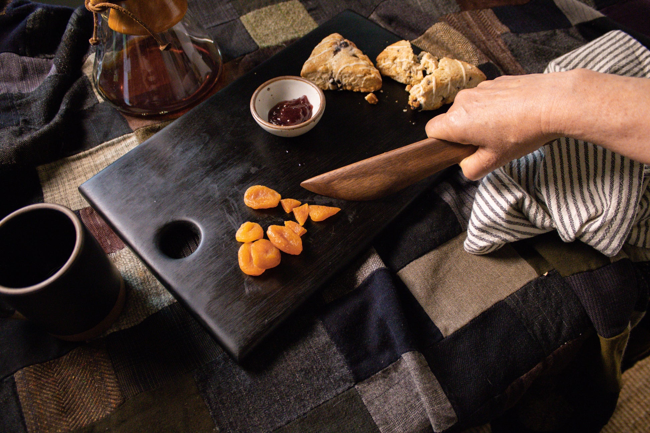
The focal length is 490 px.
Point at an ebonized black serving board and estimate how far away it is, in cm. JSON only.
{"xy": [240, 162], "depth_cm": 47.0}
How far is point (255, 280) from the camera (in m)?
0.41
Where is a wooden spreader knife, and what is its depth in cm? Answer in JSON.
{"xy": [388, 171], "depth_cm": 41.5}
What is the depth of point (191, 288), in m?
0.40
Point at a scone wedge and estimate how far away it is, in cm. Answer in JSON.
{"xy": [340, 66], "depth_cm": 50.6}
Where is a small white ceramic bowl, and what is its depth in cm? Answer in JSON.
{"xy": [287, 93], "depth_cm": 49.5}
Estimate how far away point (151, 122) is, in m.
0.53
